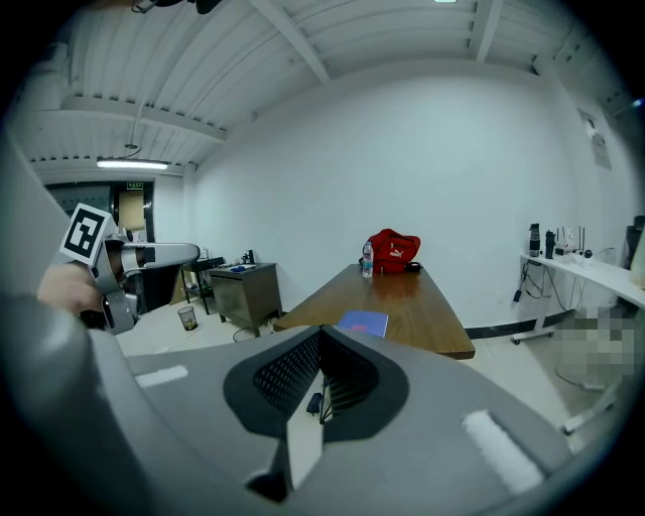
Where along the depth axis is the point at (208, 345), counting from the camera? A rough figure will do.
About 1.3 m.
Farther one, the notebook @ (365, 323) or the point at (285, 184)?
The point at (285, 184).
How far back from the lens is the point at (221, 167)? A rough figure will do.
About 2.0 m.
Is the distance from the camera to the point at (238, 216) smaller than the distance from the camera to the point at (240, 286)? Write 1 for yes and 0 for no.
0
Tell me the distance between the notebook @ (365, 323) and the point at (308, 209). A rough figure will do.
About 1.2 m.
